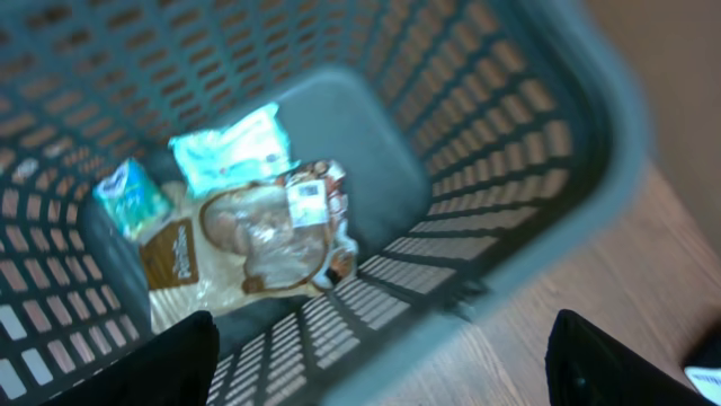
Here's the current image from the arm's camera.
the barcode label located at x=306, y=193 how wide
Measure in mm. 39 millimetres.
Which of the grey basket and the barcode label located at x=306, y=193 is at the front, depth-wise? The grey basket.
